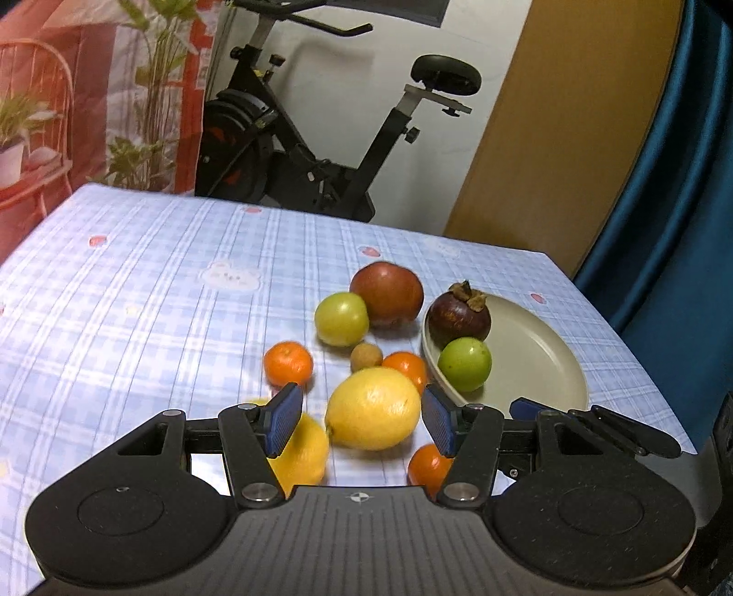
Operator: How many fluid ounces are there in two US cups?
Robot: Two US cups make 16 US fluid ounces.
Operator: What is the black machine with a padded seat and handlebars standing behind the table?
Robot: An exercise bike
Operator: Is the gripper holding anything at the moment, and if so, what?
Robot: Nothing that can be seen
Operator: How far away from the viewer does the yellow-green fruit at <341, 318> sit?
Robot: 0.280 meters.
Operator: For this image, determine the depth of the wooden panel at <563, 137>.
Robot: 0.538 meters.
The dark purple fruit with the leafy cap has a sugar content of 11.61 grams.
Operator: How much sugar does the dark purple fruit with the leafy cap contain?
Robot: It contains 11.61 grams of sugar.
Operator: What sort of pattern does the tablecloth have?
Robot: It has a pale blue and white checked pattern with a few small printed pictures scattered over it.
